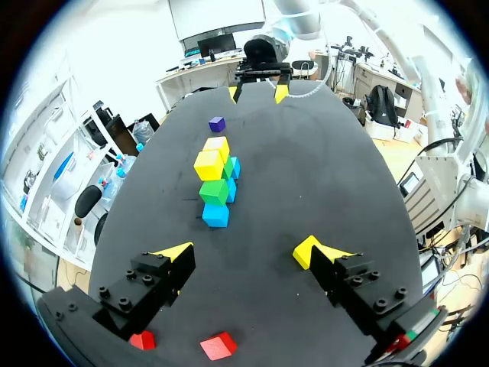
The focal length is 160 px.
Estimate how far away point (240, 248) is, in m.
0.221
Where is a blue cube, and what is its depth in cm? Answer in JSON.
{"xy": [216, 214], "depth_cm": 22.5}
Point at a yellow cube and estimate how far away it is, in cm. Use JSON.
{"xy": [209, 164], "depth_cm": 20.4}
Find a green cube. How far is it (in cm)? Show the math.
Pixel: (215, 191)
Edges: (199, 192), (228, 192)
Size in pixels = 228 − 199 = 29 px
Physical size ≈ 4.1 cm
Distance = focal length × physical size ÷ size in pixels = 160 × 4.1 ÷ 29 = 22.6 cm
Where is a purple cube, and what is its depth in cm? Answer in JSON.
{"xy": [218, 124], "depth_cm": 38.8}
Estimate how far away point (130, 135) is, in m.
1.442
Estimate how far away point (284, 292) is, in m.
0.174
